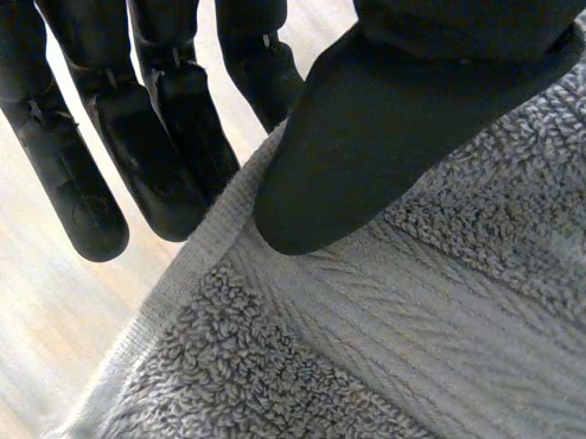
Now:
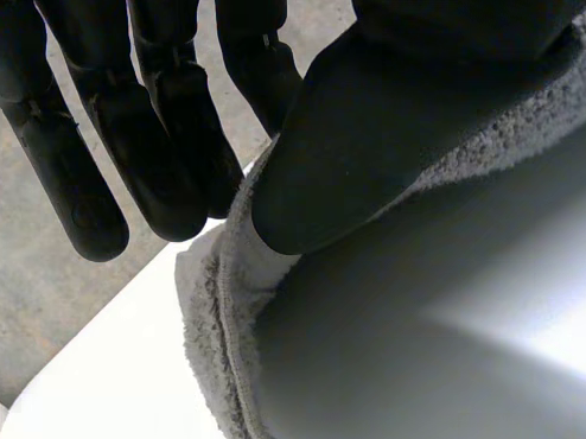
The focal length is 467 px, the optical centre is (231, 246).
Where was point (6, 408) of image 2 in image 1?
out of view
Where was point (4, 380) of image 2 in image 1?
out of view
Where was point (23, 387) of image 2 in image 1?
out of view
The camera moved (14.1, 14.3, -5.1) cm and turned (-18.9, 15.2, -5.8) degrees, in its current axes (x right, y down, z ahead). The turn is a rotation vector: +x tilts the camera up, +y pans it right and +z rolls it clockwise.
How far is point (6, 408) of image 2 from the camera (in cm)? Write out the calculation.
Match in image 1: out of view, so can't triangulate
Depth ≈ 57.7 cm
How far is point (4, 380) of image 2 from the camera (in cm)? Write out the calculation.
Match in image 1: out of view, so can't triangulate
Depth ≈ 58.8 cm
